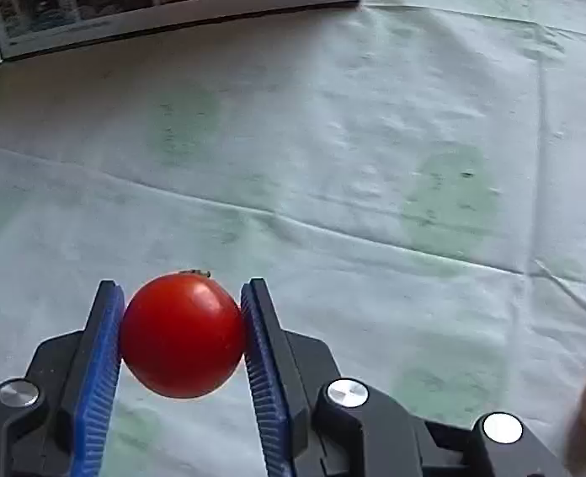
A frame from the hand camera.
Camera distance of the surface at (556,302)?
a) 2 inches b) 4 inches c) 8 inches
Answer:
c
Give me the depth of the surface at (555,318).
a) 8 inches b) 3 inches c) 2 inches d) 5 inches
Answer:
a
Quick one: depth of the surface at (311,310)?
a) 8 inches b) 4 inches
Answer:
a
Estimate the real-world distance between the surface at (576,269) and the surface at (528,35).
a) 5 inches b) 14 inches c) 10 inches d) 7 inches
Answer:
d
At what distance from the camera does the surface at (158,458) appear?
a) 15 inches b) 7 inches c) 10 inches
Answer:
b
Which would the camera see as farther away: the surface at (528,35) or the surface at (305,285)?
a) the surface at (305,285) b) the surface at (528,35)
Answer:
b
